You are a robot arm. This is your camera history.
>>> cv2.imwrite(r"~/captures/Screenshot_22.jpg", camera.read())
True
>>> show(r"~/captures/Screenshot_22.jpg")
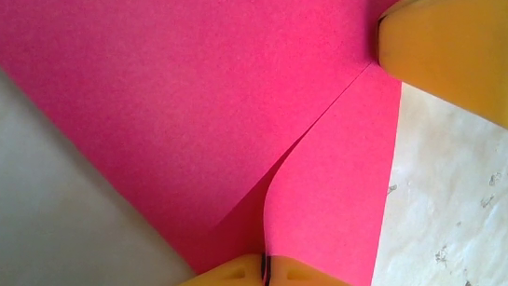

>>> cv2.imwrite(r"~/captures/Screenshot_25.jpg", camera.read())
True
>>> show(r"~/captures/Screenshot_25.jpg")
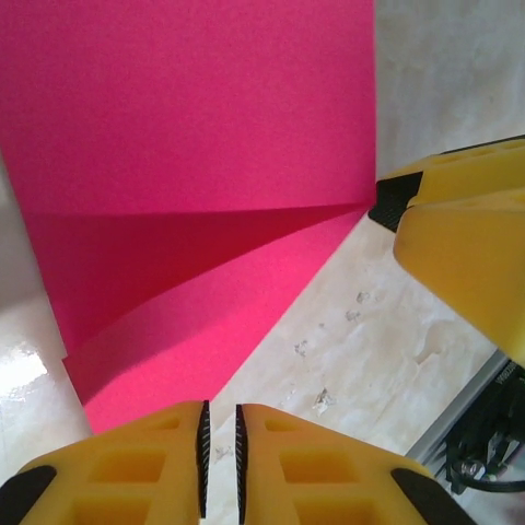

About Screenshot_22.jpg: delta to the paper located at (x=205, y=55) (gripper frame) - 1.3 centimeters to the left, 5.5 centimeters up and 0.7 centimeters forward
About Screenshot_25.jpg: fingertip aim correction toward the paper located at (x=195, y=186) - 0.9 centimeters to the left and 3.4 centimeters up
